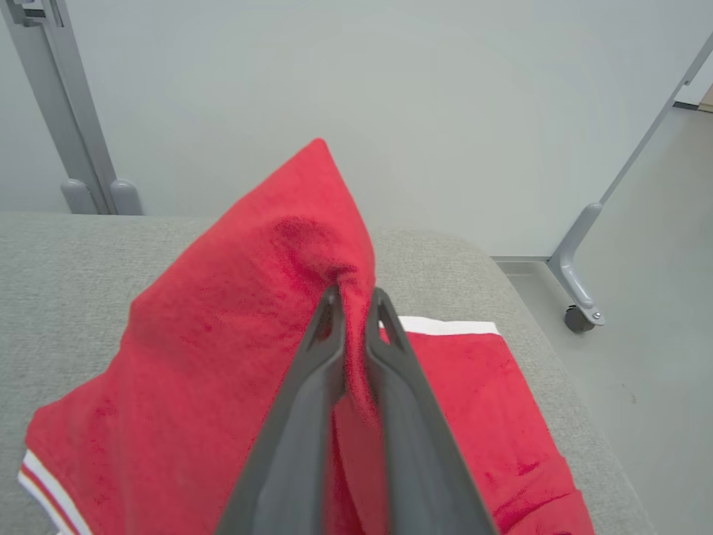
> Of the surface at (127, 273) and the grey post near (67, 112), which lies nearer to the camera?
That would be the surface at (127, 273).
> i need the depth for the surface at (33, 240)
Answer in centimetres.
Depth: 30.2 centimetres.
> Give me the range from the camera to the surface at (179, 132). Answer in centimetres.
Its depth is about 55.7 centimetres.
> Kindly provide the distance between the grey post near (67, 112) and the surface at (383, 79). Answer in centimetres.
Best guess: 47.2 centimetres.
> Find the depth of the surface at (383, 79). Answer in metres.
About 0.552 metres.
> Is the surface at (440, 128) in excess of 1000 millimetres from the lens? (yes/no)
No.
